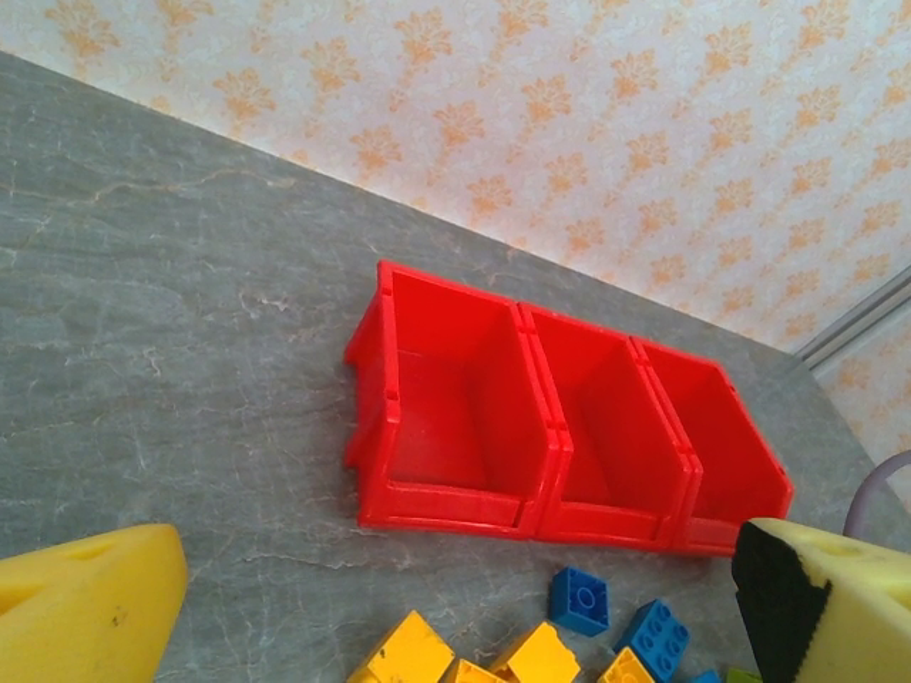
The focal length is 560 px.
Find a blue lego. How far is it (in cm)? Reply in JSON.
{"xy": [577, 591], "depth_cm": 36.6}
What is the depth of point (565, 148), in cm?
63.5
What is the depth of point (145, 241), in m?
0.421
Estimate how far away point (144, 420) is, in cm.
33.0
